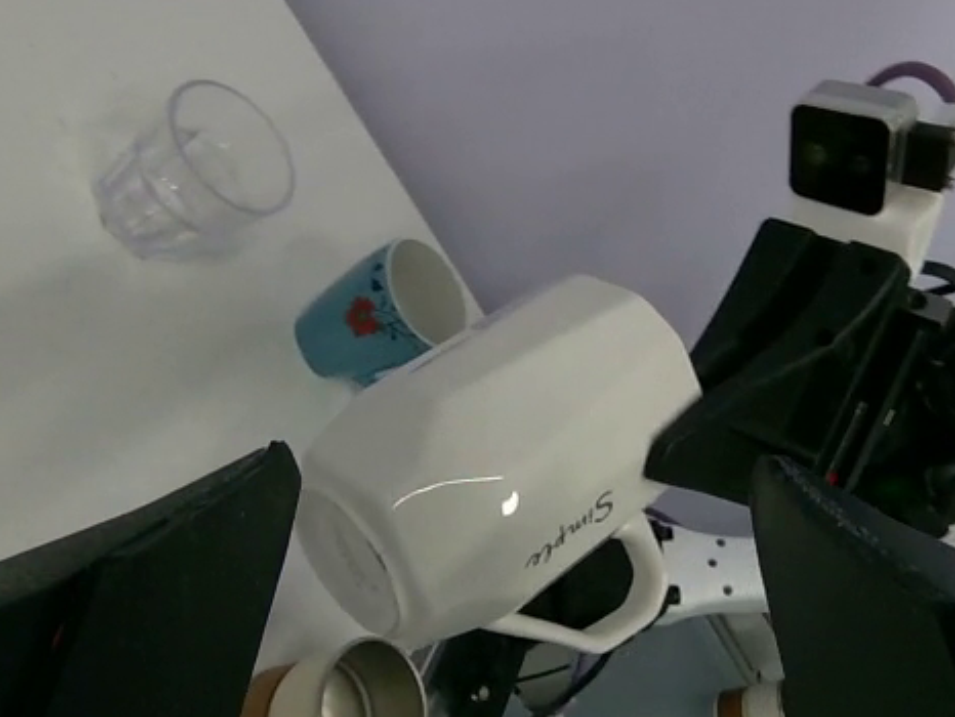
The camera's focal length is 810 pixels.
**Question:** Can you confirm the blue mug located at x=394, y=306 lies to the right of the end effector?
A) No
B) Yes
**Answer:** A) No

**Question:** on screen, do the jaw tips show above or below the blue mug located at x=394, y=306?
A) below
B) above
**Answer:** A) below

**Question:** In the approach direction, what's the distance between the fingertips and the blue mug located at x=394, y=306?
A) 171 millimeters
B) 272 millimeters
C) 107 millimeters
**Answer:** B) 272 millimeters

